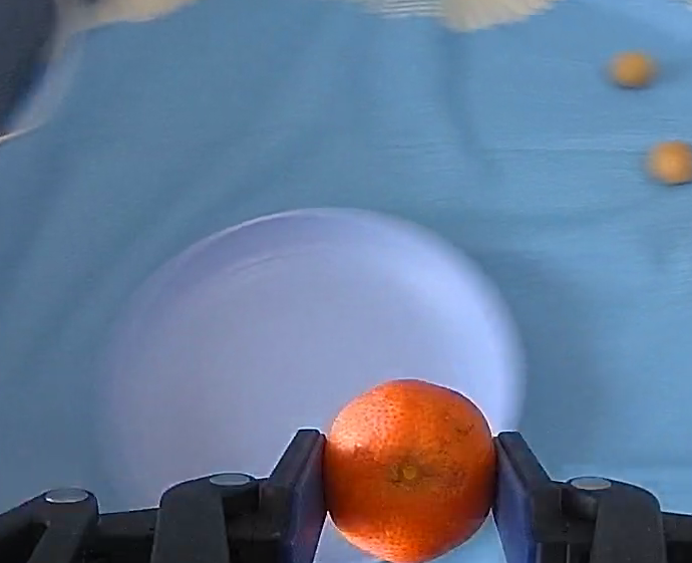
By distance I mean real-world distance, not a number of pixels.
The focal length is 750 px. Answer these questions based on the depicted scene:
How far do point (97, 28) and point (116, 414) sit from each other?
358 millimetres

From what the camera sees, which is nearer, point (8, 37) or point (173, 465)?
point (173, 465)

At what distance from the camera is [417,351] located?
0.379 m

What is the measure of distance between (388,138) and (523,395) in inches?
7.54

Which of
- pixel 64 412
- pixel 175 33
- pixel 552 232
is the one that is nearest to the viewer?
pixel 64 412

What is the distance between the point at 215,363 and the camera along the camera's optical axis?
38.2cm

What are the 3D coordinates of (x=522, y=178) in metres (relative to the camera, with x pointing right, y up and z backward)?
(0.107, 0.063, -0.447)

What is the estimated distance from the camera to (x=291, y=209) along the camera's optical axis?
1.454 feet

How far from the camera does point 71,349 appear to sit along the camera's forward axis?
1.306ft

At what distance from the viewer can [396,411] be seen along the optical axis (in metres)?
0.129

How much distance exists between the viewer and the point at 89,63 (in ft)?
1.769

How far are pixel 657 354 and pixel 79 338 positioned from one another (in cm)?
31.6

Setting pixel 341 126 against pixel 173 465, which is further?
pixel 341 126

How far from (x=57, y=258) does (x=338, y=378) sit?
0.632 ft

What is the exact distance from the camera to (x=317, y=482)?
0.125 m

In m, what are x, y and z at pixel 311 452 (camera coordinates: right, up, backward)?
(-0.006, -0.030, -0.128)

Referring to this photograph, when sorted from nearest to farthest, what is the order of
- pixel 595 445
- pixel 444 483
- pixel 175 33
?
1. pixel 444 483
2. pixel 595 445
3. pixel 175 33

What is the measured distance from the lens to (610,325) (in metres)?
0.384

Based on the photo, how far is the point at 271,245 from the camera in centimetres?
41.4

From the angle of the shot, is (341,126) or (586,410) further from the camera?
(341,126)

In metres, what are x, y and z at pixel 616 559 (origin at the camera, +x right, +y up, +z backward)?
(0.031, -0.033, -0.079)

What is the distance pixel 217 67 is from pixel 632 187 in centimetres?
30.0

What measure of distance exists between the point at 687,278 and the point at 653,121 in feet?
0.414
